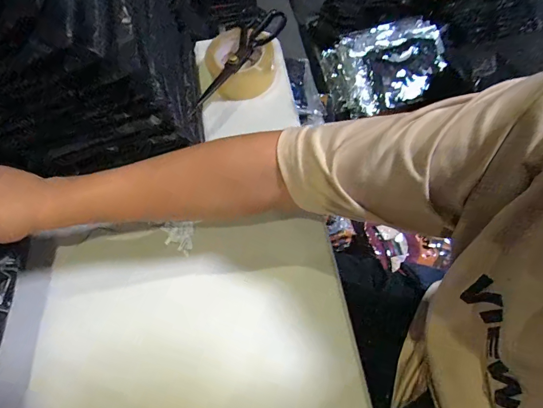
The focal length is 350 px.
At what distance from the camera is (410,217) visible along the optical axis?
31.2 centimetres

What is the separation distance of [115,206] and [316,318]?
26.7 centimetres

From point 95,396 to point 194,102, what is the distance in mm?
415

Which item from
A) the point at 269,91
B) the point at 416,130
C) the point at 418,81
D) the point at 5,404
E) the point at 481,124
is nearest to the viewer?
the point at 481,124

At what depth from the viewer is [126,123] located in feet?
1.34

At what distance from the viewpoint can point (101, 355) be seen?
1.394 ft

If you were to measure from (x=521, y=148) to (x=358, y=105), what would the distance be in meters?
0.81

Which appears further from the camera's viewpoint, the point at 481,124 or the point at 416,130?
the point at 416,130

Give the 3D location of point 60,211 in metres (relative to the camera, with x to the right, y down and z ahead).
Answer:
(-0.209, 0.007, 0.343)

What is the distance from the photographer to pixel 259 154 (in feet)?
1.13

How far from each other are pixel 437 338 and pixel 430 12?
1.15 m

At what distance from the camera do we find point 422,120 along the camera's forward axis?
0.927 ft

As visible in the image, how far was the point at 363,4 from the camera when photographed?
3.991 ft

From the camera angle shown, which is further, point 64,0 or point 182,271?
point 182,271

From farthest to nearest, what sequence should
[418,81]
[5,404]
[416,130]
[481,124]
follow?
[418,81], [5,404], [416,130], [481,124]

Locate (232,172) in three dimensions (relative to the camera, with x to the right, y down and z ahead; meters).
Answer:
(-0.039, -0.031, 0.350)

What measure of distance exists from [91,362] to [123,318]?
5.8cm

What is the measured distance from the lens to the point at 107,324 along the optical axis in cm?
44.0

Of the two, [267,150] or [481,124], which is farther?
[267,150]

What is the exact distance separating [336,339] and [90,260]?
342 millimetres

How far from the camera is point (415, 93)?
3.074 ft

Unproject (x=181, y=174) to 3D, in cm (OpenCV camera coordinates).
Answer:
(-9.2, -3.0, 35.5)

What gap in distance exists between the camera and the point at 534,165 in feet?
0.74
